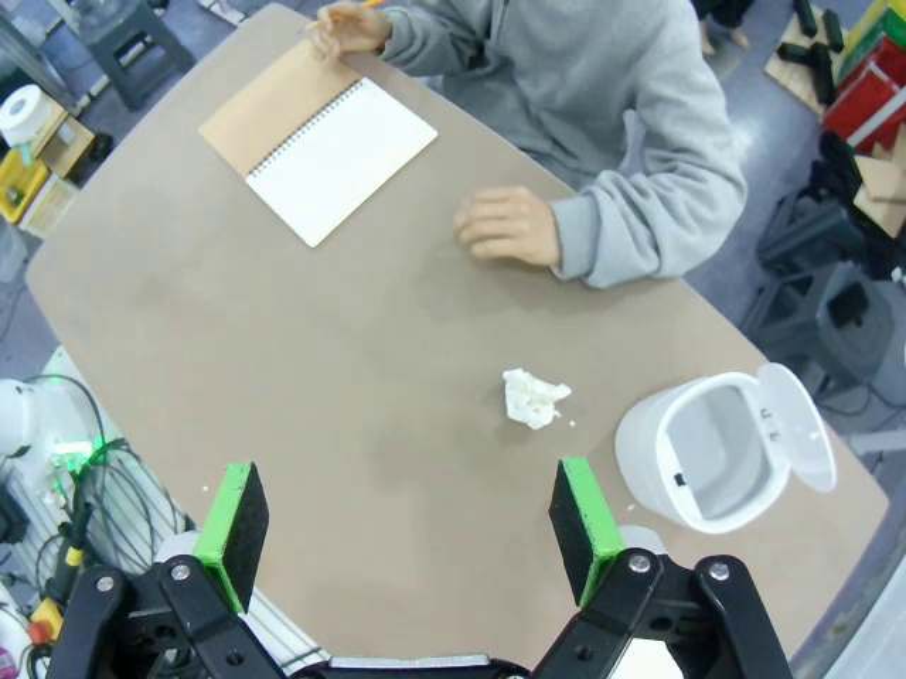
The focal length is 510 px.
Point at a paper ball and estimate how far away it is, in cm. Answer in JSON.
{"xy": [534, 398], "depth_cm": 52.8}
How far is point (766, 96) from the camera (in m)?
1.589
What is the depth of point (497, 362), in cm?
55.4
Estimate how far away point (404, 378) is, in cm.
55.6
